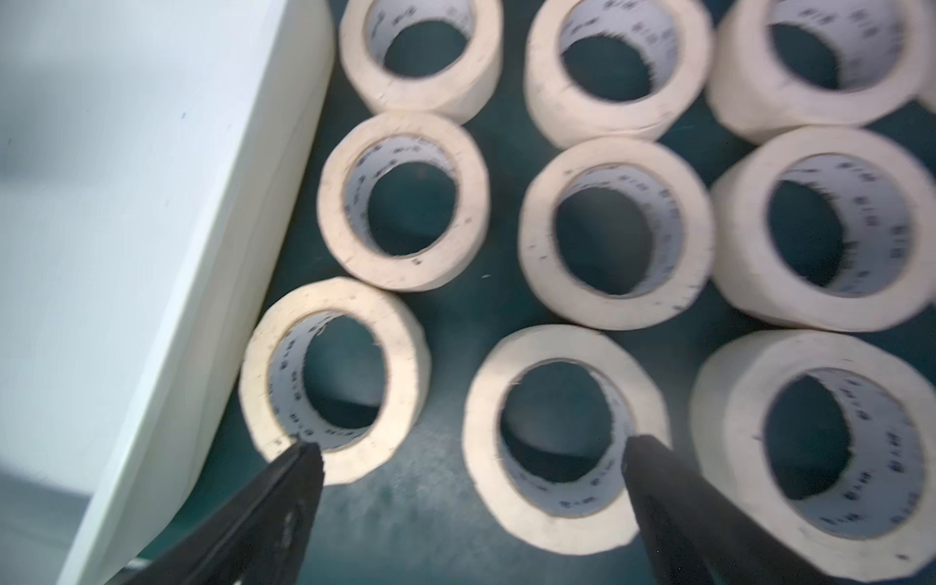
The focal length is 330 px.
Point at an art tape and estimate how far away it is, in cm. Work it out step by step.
Location: (539, 242)
Edge pixels: (518, 233), (713, 233)
Span in the image = 713 − 518 = 195 px
True span ≈ 12.1 cm
Depth = focal length × true span / span in the image = 330 × 12.1 / 195 = 20.5 cm
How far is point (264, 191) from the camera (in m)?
0.21
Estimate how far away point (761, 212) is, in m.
0.20
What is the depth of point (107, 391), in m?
0.25
